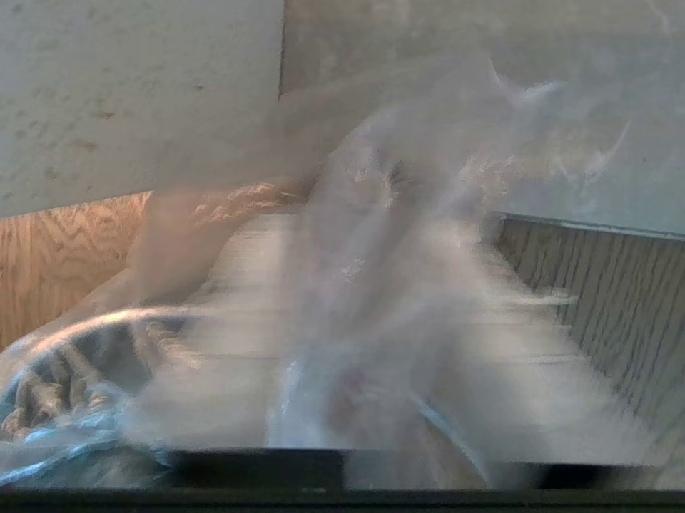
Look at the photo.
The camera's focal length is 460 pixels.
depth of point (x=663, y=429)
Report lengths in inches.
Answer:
~16.7 in
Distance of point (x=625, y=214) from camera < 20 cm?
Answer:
no
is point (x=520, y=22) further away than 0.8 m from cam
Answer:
no
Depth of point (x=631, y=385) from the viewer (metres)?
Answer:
~0.421 m
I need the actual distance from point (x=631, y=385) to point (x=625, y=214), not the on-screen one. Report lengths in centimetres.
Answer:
~15.7 cm
